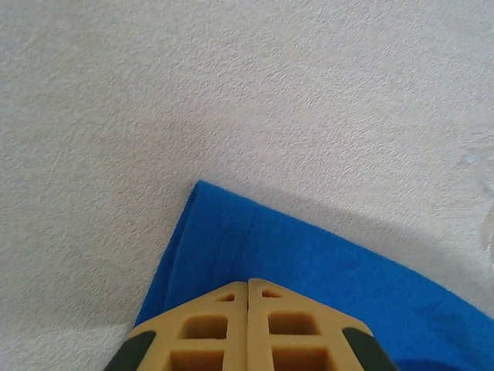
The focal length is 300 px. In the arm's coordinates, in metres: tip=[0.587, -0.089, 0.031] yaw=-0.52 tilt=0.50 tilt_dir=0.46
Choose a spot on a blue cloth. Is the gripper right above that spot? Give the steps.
Blue cloth: pixel (228, 239)
Where the gripper would land: (241, 286)
Error right in the image ≈ -0.005 m
Error up in the image ≈ 0.017 m
Image right, in the arm's axes = (cos(yaw), sin(yaw)) = (cos(-0.52), sin(-0.52)) = (0.868, -0.497)
Image up, in the arm's axes = (-sin(yaw), cos(yaw)) = (0.497, 0.868)
Move = error right * image right + error up * image up = -0.005 * (0.868, -0.497) + 0.017 * (0.497, 0.868) = (0.004, 0.017) m
Goal = tip + move = (0.587, -0.089) + (0.004, 0.017) = (0.591, -0.072) m
Length of the move = sqrt(0.004^2 + 0.017^2) = 0.017 m
Lined up (within 0.02 m)? 0.017 < 0.02, so yes
